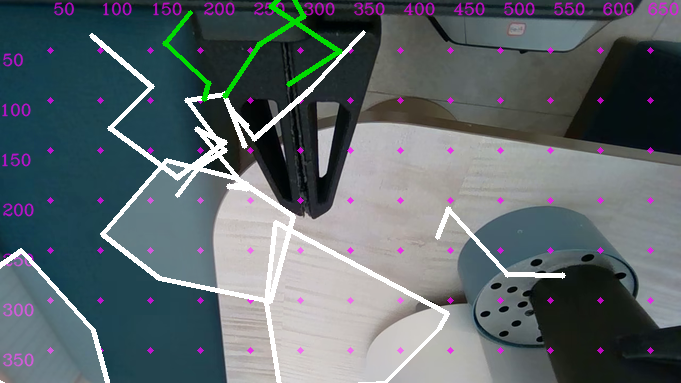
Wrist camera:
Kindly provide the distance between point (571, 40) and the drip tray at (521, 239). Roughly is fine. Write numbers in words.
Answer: Twenty-seven inches
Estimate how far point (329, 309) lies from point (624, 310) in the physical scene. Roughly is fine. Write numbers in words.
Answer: Ten inches
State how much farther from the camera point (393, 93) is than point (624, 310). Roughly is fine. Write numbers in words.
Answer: Thirty-one inches
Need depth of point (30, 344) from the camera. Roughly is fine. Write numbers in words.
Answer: Thirty-five inches
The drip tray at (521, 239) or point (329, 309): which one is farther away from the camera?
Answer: Point (329, 309)
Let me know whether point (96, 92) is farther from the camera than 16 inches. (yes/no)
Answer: Yes
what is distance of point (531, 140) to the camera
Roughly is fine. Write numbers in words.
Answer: Ten inches
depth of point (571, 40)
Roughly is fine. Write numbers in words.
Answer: Twenty-nine inches
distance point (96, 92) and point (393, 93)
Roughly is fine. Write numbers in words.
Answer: Twenty-nine inches
